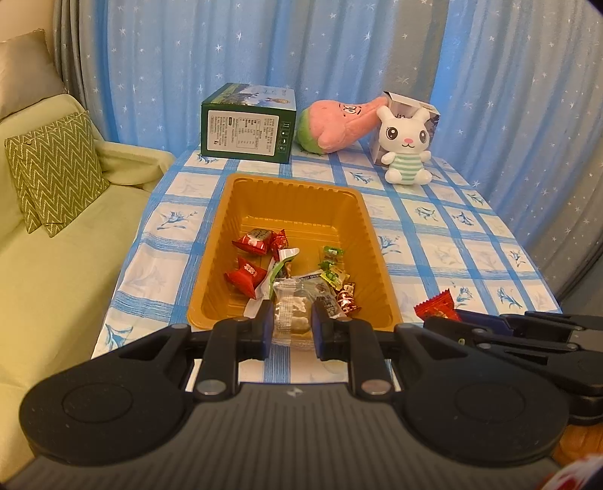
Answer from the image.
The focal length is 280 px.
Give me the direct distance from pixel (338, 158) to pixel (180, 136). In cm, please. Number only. 72.4
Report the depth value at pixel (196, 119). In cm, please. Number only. 98.9
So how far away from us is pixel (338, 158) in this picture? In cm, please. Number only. 68.9
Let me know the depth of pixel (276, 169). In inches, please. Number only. 23.4
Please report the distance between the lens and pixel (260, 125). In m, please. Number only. 0.558
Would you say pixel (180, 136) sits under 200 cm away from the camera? Yes.
